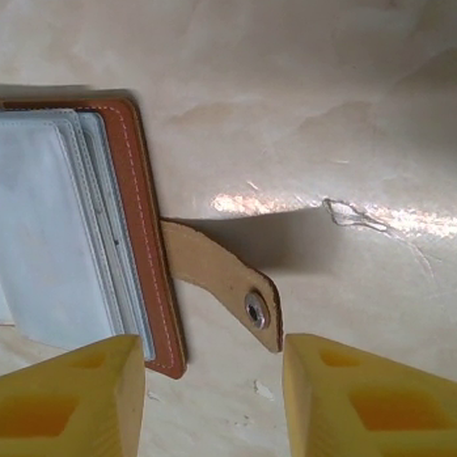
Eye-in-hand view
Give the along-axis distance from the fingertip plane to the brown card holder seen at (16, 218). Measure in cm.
Around 9.0 centimetres forward.

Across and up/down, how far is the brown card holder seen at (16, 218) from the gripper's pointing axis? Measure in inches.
Shift 2.8 inches to the left and 1.0 inches down.

